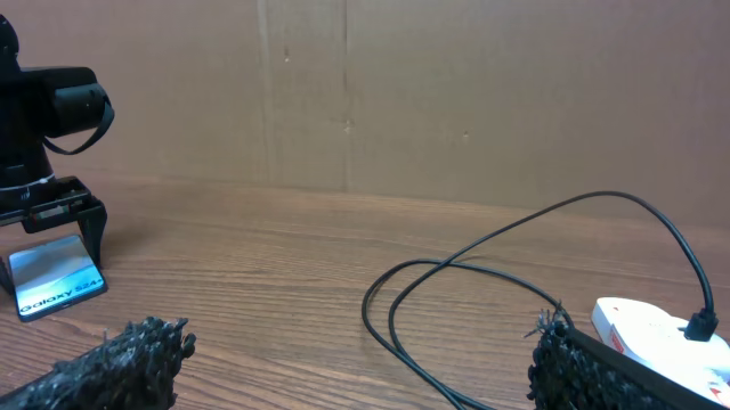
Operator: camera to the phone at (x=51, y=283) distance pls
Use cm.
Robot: 40.1 cm
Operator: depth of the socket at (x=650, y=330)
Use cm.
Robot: 28.2 cm
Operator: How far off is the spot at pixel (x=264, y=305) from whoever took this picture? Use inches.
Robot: 15.4 in
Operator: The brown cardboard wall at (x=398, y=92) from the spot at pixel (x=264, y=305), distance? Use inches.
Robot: 15.0 in
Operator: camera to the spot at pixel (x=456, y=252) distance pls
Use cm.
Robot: 48.6 cm
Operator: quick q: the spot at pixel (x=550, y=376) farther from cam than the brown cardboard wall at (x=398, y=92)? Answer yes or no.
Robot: No
